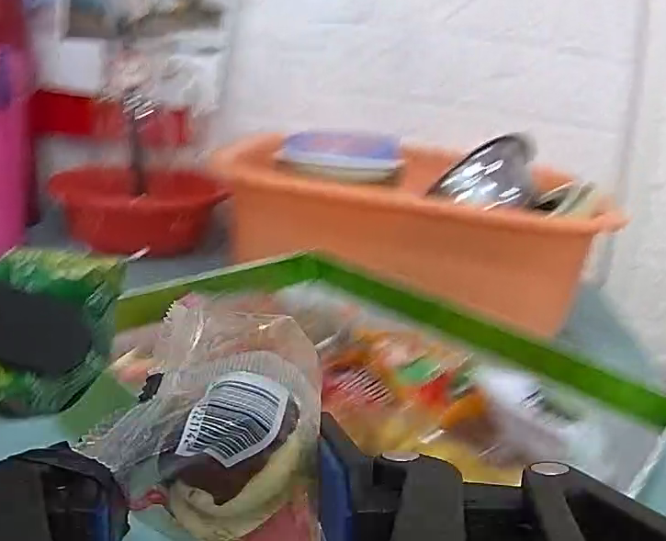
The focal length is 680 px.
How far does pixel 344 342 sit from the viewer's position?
39.2cm

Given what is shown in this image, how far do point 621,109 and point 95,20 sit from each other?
1.896 feet

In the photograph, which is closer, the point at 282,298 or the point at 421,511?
the point at 421,511

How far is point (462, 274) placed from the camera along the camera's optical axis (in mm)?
483

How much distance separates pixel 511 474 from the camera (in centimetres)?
27.0

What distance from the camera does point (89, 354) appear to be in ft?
0.520

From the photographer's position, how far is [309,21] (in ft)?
2.254

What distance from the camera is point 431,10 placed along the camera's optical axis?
671 mm

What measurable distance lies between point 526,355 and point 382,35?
1.385 feet

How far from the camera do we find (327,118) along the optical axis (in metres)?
0.717

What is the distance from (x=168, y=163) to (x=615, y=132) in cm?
48.1

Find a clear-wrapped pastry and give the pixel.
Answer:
(234, 444)

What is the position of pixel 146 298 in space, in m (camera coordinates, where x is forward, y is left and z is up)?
(0.379, 0.105, -0.016)

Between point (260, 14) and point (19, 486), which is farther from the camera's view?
point (260, 14)

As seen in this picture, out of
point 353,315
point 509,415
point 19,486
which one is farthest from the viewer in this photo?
point 353,315

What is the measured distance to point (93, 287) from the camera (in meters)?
0.163

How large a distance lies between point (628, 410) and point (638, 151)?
16.92 inches

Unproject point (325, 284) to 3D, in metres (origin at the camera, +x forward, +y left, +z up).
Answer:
(0.478, 0.005, -0.009)
